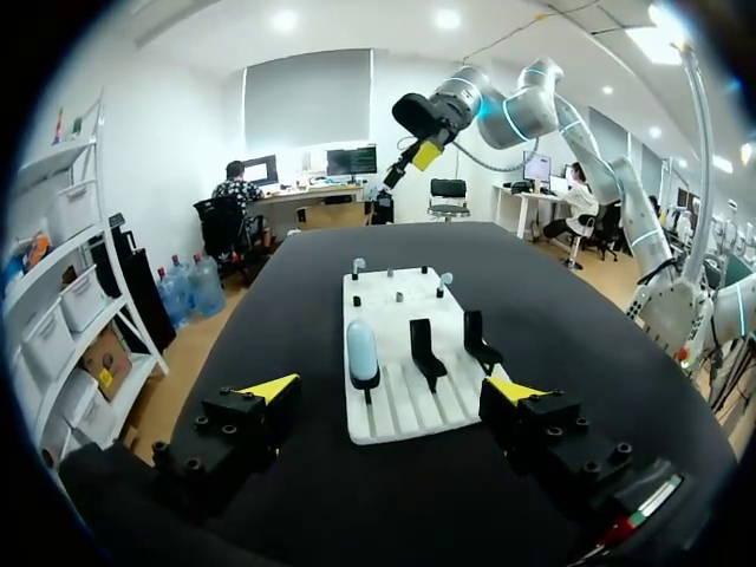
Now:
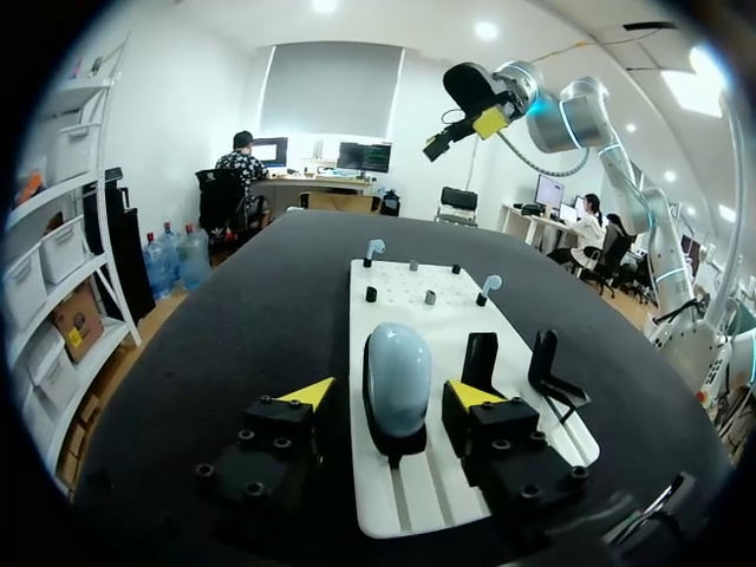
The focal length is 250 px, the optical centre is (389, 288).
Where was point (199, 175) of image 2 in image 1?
[197, 206]
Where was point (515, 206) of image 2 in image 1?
[505, 185]
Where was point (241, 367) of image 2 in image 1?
[277, 361]
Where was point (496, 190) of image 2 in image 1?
[485, 173]
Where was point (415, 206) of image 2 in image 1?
[408, 201]
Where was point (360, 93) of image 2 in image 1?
[337, 101]
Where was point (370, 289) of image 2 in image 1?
[355, 298]
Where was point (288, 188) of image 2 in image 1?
[284, 204]
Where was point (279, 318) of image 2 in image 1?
[296, 326]
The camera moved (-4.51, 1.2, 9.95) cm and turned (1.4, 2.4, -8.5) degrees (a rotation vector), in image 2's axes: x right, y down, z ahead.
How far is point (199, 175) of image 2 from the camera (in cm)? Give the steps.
Match in image 1: (197, 206)
Lens distortion: too large to triangulate
Estimated depth ≈ 132.6 cm
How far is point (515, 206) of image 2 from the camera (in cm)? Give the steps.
Match in image 1: (505, 185)
Lens distortion: too large to triangulate
Estimated depth ≈ 236.5 cm
